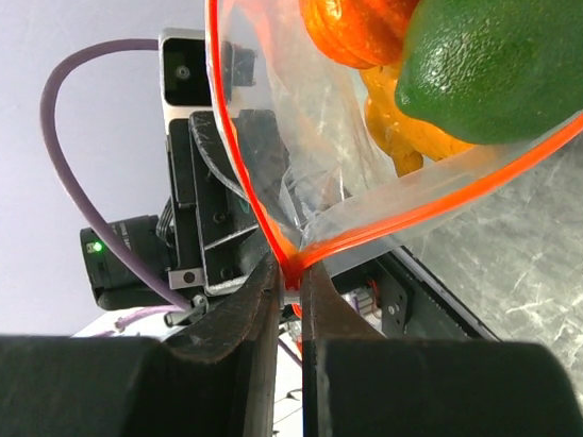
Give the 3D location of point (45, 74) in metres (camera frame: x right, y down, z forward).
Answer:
(-0.320, -0.187, 0.547)

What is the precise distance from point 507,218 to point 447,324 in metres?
0.151

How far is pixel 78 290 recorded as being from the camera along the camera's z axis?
0.730 m

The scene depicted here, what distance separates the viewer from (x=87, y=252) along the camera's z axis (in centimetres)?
27.6

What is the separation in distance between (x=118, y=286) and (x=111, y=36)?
414 millimetres

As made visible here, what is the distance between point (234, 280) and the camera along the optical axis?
213 mm

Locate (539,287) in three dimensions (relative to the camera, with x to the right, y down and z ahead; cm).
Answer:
(17.7, 4.9, 28.9)

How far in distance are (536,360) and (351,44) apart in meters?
0.155

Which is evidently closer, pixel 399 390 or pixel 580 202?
pixel 399 390

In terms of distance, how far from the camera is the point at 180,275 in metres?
0.228

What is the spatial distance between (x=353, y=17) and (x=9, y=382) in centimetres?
16.1

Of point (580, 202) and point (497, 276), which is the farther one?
point (497, 276)

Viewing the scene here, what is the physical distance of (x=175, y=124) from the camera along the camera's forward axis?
0.775 feet

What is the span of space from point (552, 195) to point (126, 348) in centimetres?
28.8

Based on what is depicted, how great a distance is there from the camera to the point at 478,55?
122 mm

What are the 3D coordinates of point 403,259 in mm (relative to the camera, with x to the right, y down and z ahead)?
(124, 46, 458)

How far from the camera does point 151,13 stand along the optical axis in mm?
554

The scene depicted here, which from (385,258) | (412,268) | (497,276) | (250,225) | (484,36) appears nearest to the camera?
(484,36)

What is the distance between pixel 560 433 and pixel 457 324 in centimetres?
39.9

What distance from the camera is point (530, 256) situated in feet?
0.949

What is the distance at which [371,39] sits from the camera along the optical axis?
0.162 meters

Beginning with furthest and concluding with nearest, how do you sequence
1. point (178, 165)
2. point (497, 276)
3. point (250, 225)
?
1. point (497, 276)
2. point (178, 165)
3. point (250, 225)

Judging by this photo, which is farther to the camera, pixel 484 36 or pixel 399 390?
pixel 484 36
